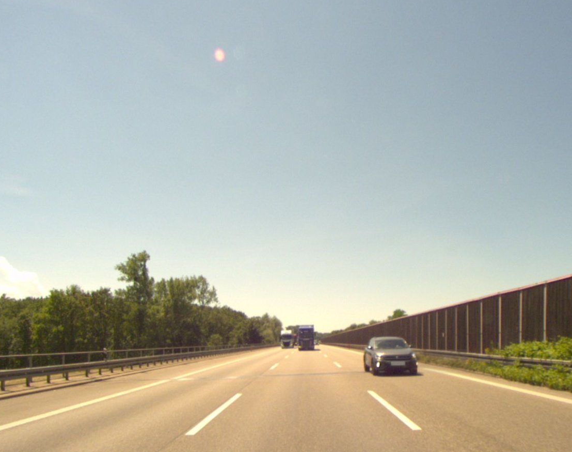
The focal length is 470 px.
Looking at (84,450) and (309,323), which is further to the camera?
(309,323)

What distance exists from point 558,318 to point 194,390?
1284 cm

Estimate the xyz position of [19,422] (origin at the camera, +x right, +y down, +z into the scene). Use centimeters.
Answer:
(-579, 424, 970)

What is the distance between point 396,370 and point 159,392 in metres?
11.7

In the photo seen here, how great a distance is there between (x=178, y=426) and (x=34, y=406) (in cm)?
616

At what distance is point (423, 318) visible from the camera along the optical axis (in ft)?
113

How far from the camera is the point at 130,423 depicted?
9258mm

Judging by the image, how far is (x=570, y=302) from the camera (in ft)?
49.7

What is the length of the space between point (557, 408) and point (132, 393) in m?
12.4

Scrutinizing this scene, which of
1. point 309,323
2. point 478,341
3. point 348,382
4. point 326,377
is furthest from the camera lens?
point 309,323

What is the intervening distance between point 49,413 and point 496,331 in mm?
18334

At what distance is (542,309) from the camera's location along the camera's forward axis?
55.6ft

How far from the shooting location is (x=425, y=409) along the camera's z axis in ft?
31.9

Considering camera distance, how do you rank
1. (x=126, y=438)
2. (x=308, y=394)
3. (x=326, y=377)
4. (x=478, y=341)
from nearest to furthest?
(x=126, y=438)
(x=308, y=394)
(x=326, y=377)
(x=478, y=341)

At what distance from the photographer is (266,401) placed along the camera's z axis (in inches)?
473

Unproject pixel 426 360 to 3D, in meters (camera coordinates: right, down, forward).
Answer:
(8.79, 8.32, 27.97)

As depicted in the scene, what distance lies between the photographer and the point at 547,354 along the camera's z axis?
45.0ft

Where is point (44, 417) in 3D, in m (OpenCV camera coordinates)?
(-5.59, 4.38, 10.32)

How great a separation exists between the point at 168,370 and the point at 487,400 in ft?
65.9

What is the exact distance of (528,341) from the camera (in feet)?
58.0

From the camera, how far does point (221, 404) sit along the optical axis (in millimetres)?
11663

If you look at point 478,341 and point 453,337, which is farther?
point 453,337

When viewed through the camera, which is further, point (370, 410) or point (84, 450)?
point (370, 410)
